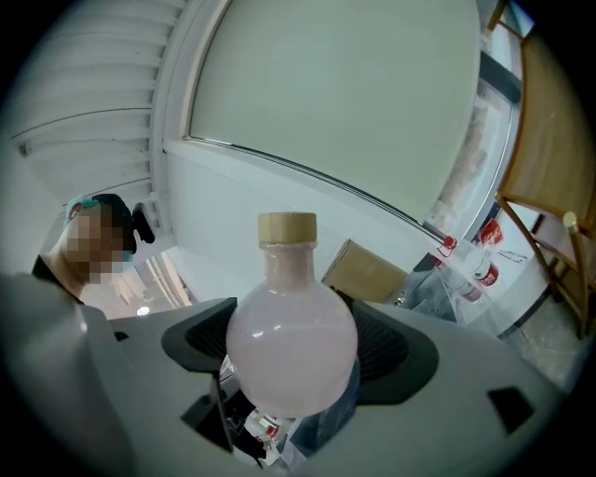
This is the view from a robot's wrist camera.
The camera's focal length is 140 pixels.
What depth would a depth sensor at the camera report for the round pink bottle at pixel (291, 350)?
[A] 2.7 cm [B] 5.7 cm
B

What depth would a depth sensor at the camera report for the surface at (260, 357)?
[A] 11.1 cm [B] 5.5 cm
B

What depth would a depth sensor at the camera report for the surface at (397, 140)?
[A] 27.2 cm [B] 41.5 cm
B

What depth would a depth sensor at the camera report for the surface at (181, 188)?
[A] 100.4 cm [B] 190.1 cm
A

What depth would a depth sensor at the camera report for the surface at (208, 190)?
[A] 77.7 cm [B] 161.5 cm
A

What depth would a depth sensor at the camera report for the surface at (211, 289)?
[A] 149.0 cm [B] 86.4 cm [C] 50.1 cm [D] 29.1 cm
A

